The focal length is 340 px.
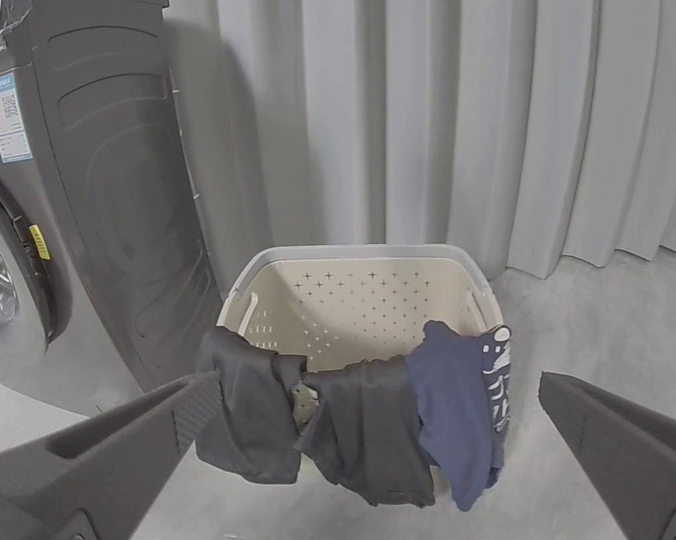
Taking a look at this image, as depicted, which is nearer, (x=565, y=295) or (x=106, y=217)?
(x=106, y=217)

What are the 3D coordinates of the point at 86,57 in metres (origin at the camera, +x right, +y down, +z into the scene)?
(-0.380, -0.288, 0.382)

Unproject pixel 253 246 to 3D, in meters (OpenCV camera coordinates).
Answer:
(-0.256, -0.067, 1.036)

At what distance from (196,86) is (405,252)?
630mm

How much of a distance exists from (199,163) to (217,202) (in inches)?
4.79

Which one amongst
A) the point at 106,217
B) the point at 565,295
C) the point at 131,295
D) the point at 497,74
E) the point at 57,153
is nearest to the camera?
the point at 57,153

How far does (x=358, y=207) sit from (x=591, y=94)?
0.735 meters

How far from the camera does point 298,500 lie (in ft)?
1.891

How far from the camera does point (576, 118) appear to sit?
0.700 m

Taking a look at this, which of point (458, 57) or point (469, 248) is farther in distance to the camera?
point (469, 248)

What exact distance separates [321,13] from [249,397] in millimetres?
774

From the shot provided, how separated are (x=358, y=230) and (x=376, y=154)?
20.3cm

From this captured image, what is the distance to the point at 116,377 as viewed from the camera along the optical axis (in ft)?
1.871

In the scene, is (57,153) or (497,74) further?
(497,74)

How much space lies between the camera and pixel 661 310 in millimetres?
794

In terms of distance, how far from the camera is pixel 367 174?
82.8cm

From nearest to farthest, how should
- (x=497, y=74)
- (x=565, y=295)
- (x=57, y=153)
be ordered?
1. (x=57, y=153)
2. (x=497, y=74)
3. (x=565, y=295)

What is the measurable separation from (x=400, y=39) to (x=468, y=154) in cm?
34.7

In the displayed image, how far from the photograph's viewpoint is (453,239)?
0.994 metres

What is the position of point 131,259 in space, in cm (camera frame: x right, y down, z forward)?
(-35.4, -0.7, 55.3)

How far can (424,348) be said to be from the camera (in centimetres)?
40.5

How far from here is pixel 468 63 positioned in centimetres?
71.0

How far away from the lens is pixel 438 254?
0.588 meters
